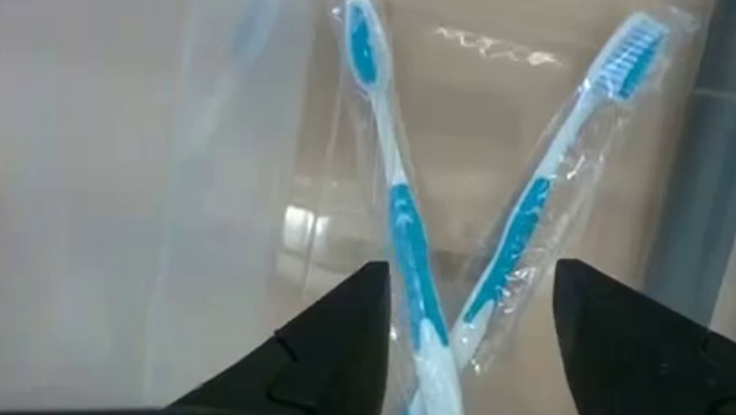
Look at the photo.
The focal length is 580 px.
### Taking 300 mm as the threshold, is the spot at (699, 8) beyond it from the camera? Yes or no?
No.

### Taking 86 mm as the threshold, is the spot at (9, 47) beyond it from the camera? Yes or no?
Yes.

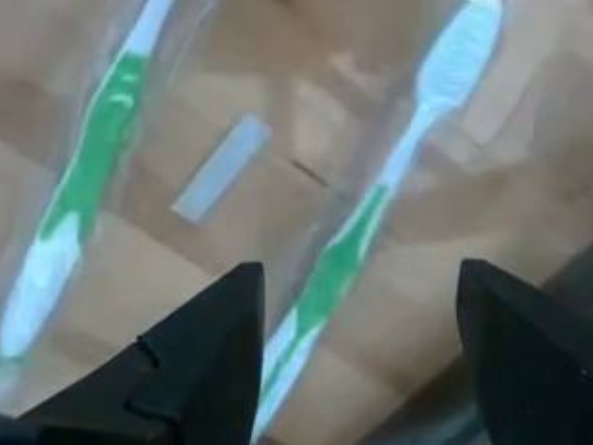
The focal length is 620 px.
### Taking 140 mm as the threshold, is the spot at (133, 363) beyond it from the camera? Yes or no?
No.

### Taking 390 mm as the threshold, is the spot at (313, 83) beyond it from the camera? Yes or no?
No.

